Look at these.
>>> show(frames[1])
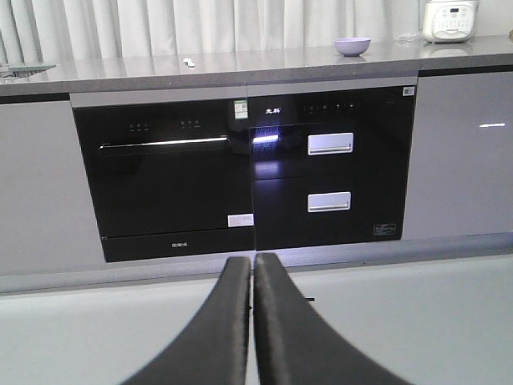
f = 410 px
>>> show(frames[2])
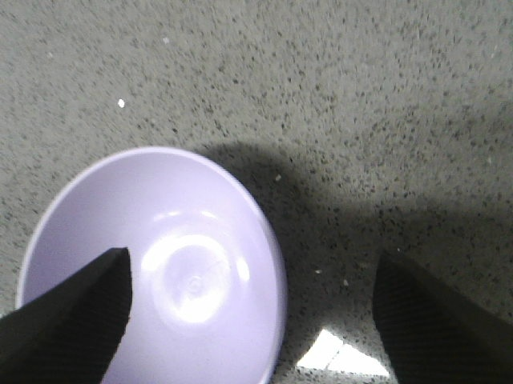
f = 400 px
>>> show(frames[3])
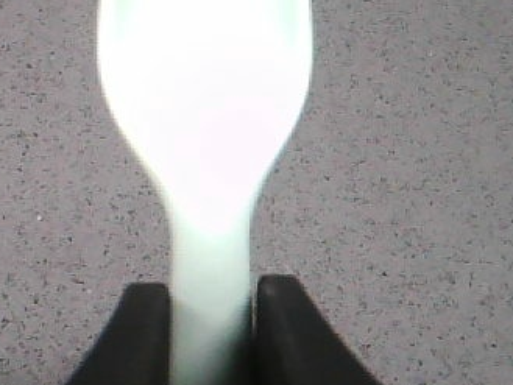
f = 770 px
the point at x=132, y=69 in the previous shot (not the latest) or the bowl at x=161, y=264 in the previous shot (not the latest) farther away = The point at x=132, y=69 in the previous shot (not the latest).
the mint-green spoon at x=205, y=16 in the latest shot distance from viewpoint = 15 cm.
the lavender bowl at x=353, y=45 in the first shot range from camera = 147 cm.
